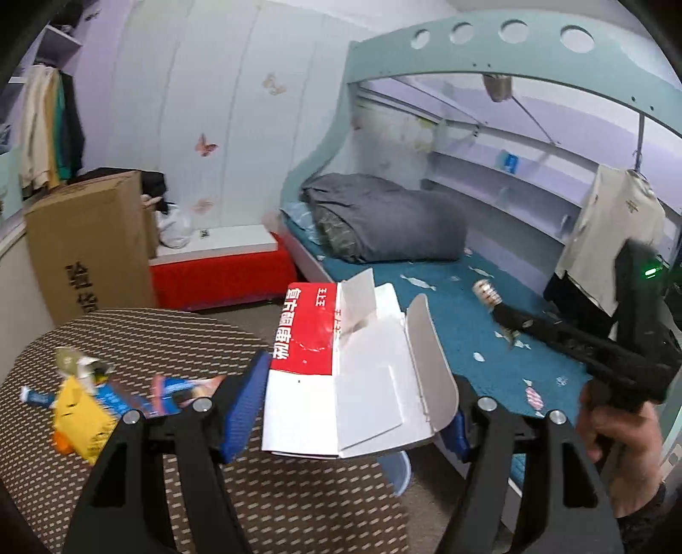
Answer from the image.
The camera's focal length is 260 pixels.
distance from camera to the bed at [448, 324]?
Approximately 0.915 m.
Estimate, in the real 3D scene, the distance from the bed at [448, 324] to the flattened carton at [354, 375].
Approximately 0.908 m.
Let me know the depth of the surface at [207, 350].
Approximately 0.296 m.
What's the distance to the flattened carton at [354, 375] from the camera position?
Approximately 0.102 m.
